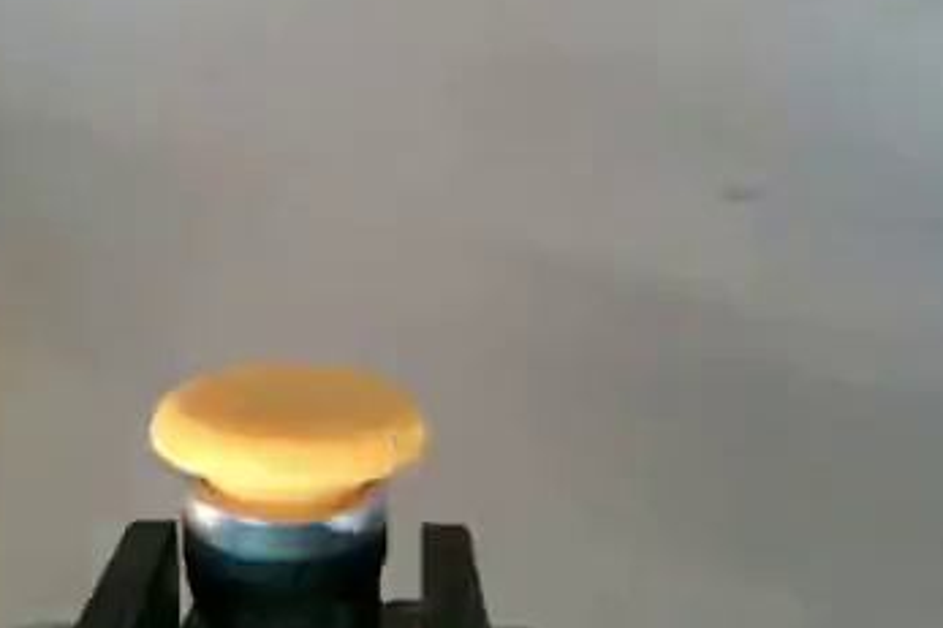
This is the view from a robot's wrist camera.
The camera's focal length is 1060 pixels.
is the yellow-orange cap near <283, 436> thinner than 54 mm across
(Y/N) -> Y
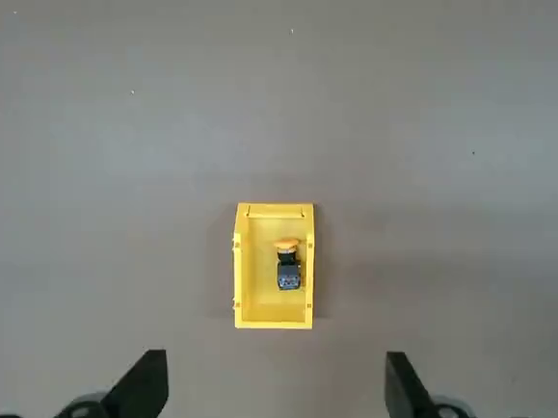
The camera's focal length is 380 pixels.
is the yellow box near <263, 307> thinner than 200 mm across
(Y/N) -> Y
